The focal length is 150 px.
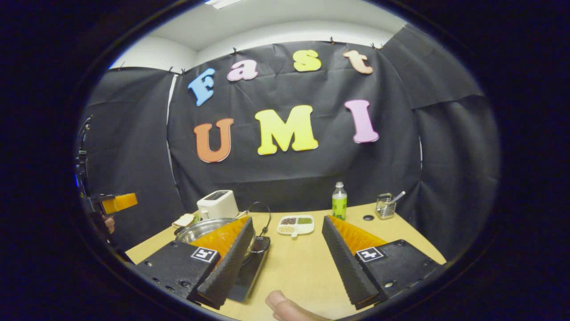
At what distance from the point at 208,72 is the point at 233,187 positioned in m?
1.048

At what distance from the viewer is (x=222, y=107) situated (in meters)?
0.842

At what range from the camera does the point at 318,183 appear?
0.832m

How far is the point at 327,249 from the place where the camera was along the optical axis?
1.307ft

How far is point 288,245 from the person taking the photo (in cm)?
45.3

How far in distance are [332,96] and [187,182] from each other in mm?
1216

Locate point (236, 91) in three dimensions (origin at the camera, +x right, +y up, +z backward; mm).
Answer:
(-341, 566, -828)

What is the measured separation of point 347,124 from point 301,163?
1.294 ft

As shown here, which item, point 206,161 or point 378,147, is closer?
point 378,147

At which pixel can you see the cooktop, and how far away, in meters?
[256,261], 0.322 meters

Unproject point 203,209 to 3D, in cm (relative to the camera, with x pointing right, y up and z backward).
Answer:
(-37.1, -23.2, -53.9)

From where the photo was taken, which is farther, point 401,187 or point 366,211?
point 401,187

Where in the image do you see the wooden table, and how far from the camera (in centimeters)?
[303, 263], 34.7 centimeters

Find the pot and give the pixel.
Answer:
(200, 227)

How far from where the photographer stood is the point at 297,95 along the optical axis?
812 mm

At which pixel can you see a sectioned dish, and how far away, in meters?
(295, 224), 0.592 meters

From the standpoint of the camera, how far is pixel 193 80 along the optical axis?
30.94 inches

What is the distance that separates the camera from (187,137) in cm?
84.8

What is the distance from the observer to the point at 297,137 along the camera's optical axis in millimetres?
843

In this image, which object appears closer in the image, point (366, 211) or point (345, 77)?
point (366, 211)

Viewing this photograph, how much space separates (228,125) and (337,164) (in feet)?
2.440
